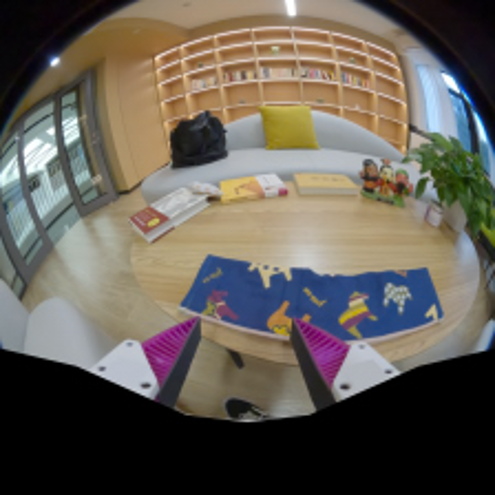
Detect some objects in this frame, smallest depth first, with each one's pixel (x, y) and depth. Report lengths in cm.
1. blue patterned cloth: [250, 297], 29.9 cm
2. colorful figurine: [403, 186], 45.0 cm
3. red and white book: [153, 222], 46.3 cm
4. colorful figurine: [385, 182], 48.5 cm
5. colorful figurine: [370, 173], 48.8 cm
6. tan book: [306, 184], 56.2 cm
7. yellow book: [264, 186], 58.6 cm
8. black bag: [199, 140], 100.6 cm
9. yellow pillow: [286, 127], 118.7 cm
10. light gray sofa: [345, 144], 125.2 cm

